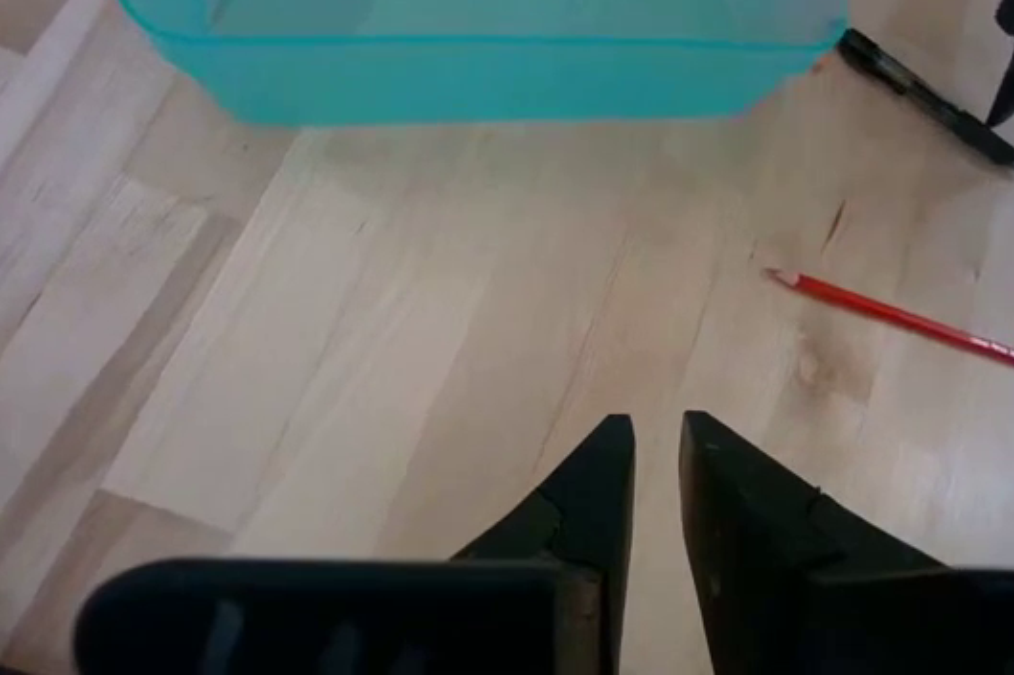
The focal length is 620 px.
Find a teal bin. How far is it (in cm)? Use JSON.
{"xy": [311, 54], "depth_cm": 19.7}
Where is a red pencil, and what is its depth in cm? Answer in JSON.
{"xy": [802, 282], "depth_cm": 30.5}
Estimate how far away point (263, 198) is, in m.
0.247
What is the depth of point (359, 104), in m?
0.240
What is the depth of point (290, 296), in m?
0.244
